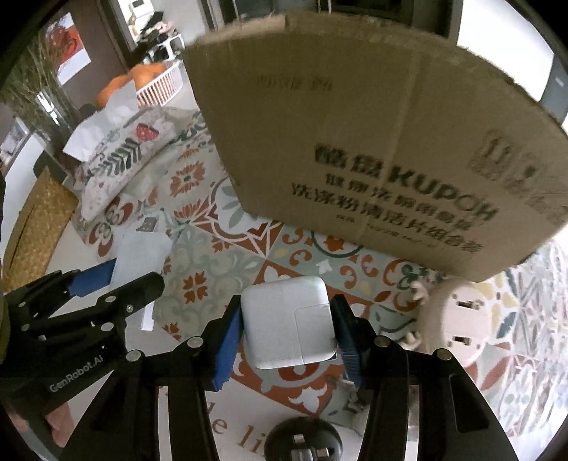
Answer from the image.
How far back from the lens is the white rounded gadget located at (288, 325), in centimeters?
It's 9.8 cm away.
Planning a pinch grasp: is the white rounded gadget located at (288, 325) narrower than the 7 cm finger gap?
Yes.
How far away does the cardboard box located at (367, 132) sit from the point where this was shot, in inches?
Close to 3.0 in.
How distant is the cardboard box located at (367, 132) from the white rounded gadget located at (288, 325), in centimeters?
Looks like 9.3 cm.
